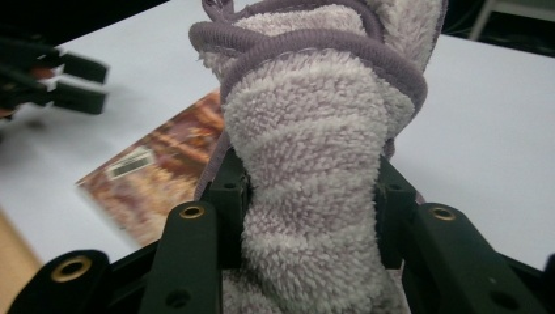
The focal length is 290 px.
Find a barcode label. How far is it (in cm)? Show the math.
Pixel: (139, 160)
Edges: (107, 172), (151, 153)
Apparent span = √((151 - 107)² + (172 - 153)²) = 48 px
True span ≈ 4.0 cm
Distance from the camera = focal length · true span / apparent span = 290 · 4.0 / 48 = 24.2 cm
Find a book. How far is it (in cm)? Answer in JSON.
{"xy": [142, 183], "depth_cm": 23.7}
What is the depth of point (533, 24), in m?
1.581
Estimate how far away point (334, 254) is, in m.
0.069
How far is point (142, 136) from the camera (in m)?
0.288
